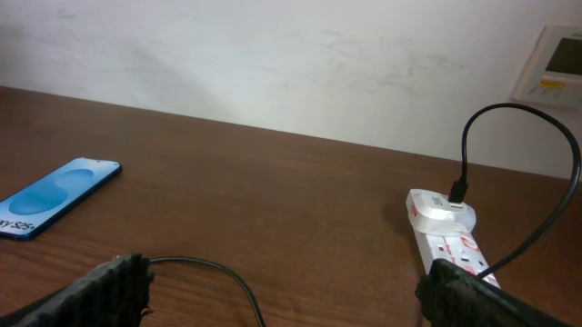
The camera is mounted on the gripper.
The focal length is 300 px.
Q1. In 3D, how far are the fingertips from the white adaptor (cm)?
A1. Approximately 30.2 cm

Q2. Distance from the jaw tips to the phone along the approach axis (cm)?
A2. Approximately 21.8 cm

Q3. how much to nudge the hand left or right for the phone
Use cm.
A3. 29.4 cm to the left

